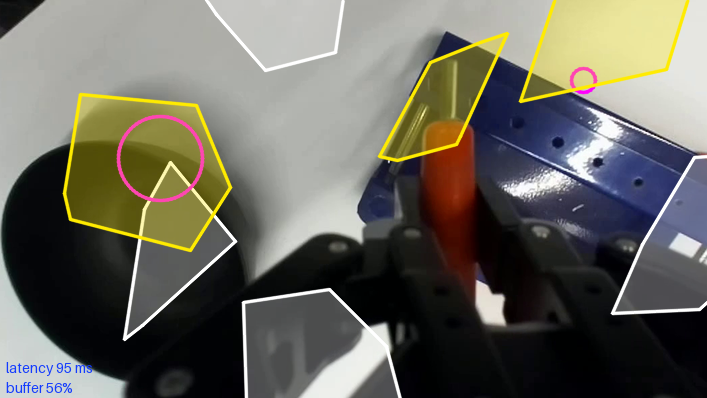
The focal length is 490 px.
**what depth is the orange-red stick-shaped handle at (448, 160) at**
0.151 m

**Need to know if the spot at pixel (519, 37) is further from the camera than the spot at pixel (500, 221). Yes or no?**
Yes

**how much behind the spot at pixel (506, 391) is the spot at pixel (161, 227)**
0.334 m

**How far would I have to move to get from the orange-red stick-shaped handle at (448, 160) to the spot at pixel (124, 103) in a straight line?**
0.305 m

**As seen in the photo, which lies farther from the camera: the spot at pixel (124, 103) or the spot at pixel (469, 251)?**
The spot at pixel (124, 103)

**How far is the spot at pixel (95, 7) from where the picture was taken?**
0.362 m

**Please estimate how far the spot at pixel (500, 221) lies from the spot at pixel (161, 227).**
0.334 m

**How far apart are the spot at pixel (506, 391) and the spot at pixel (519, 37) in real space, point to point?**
0.297 m

